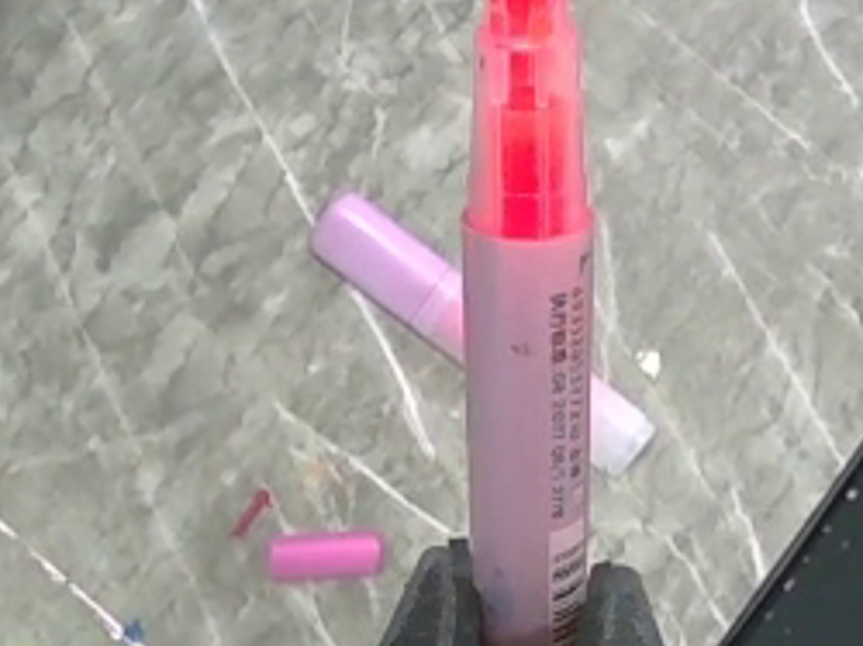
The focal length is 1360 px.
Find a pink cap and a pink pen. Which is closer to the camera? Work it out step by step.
Pink cap: pixel (315, 557), depth ≈ 37.4 cm
Pink pen: pixel (529, 222), depth ≈ 10.7 cm
Compare the depths: 10.7 < 37.4
Answer: pink pen
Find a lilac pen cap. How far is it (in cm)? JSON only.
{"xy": [377, 257], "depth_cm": 40.1}
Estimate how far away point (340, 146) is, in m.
0.43
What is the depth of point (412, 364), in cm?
41.2
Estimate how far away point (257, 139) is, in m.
0.42
